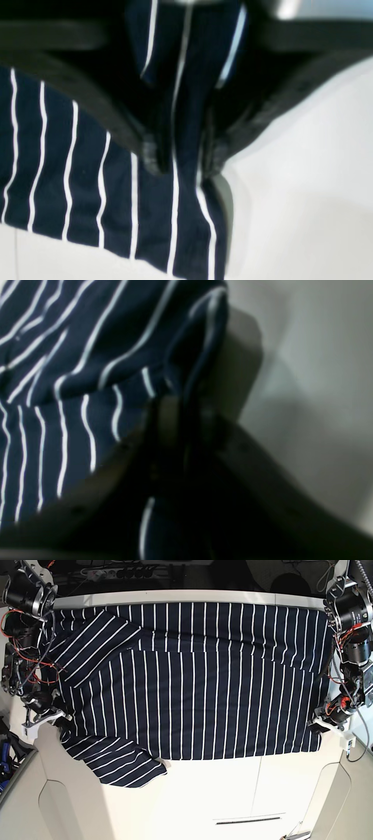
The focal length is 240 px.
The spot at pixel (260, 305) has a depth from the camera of eleven centimetres.
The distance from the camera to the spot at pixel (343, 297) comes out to nine centimetres.
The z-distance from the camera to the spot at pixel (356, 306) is nine centimetres.
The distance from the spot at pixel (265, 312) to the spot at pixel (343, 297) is three centimetres.
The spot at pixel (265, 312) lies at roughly ten centimetres from the camera.
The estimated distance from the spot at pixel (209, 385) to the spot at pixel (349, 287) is six centimetres.
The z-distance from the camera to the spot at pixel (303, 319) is ten centimetres.
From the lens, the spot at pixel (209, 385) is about ten centimetres away.
